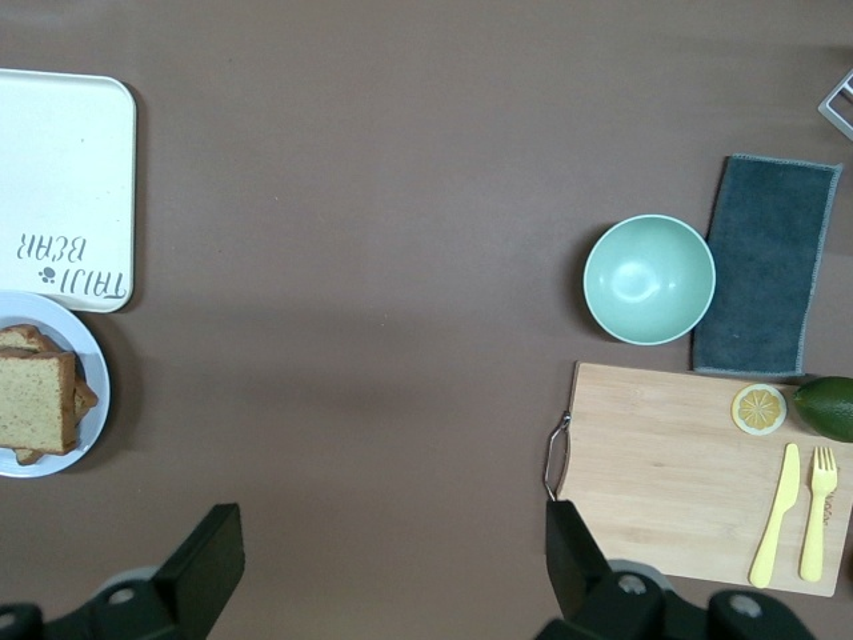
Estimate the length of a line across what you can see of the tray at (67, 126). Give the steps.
Actual size ≈ 26.5 cm
Edge pixels: (67, 75), (67, 307)
Apparent size = 307 - 75 = 232 px
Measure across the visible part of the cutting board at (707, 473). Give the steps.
Actual size ≈ 23.5 cm
Edge pixels: (693, 578), (721, 379)
Apparent size = √((721 - 693)² + (578 - 379)²) = 201 px
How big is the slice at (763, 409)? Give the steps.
Actual size ≈ 5.8 cm
Edge pixels: (732, 409), (785, 409)
Apparent size = 785 - 732 = 53 px
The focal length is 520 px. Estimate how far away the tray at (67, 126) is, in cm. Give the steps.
Depth = focal length × actual size / apparent size = 520 × 26.5 / 232 = 59.4 cm
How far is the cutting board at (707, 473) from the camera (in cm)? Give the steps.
Depth = focal length × actual size / apparent size = 520 × 23.5 / 201 = 60.8 cm
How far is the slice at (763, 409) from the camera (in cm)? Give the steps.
Depth = focal length × actual size / apparent size = 520 × 5.8 / 53 = 56.9 cm
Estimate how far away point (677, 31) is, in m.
0.547
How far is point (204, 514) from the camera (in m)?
0.628
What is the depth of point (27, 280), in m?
0.609
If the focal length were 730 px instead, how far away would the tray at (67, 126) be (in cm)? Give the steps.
Depth = focal length × actual size / apparent size = 730 × 26.5 / 232 = 83.4 cm
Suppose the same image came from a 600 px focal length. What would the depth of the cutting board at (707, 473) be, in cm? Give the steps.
Depth = focal length × actual size / apparent size = 600 × 23.5 / 201 = 70.1 cm
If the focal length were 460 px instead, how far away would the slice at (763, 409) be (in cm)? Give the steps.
Depth = focal length × actual size / apparent size = 460 × 5.8 / 53 = 50.3 cm
